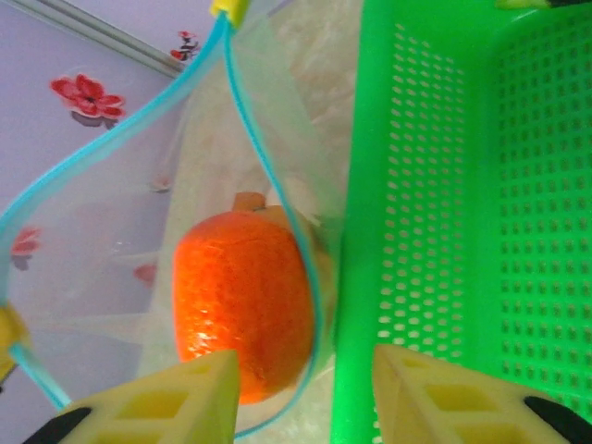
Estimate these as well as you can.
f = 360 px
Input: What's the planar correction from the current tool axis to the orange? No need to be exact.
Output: 18 mm left, then 9 mm up.
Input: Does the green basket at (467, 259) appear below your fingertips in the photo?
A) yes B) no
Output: B)
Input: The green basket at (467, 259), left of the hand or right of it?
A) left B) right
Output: B)
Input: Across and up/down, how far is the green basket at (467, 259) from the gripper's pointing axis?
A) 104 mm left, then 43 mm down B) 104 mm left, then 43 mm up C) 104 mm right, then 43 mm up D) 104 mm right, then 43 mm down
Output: D)
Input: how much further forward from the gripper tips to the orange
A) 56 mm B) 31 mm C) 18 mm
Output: C)
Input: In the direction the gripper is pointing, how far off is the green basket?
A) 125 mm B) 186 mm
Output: A)
